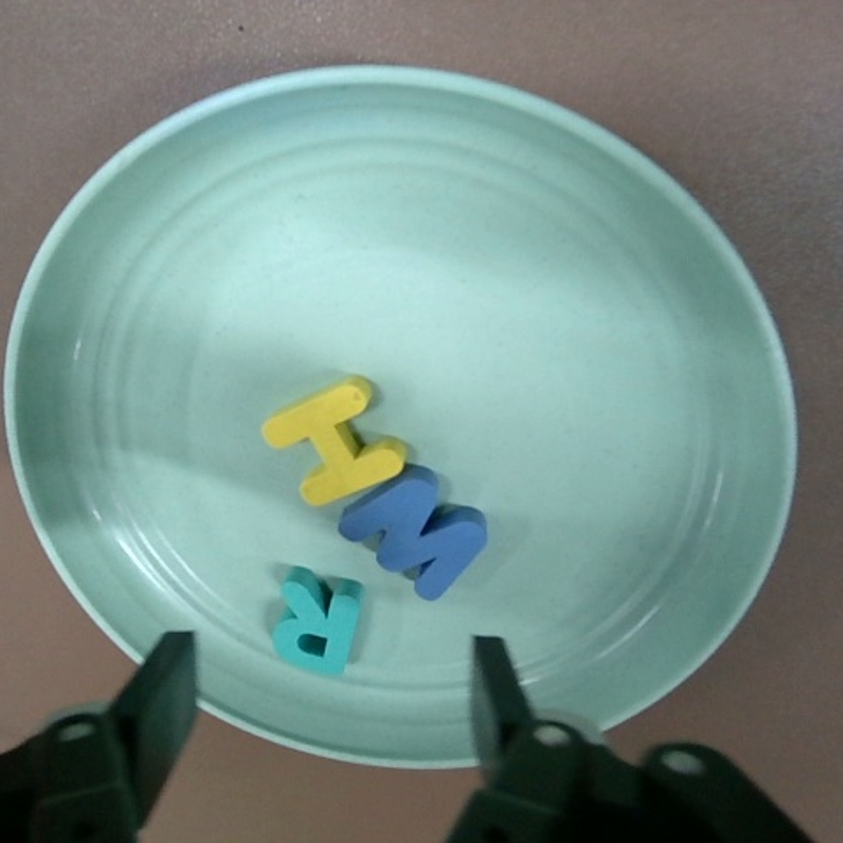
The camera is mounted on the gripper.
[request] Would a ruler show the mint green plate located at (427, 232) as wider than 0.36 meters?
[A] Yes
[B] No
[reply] [B]
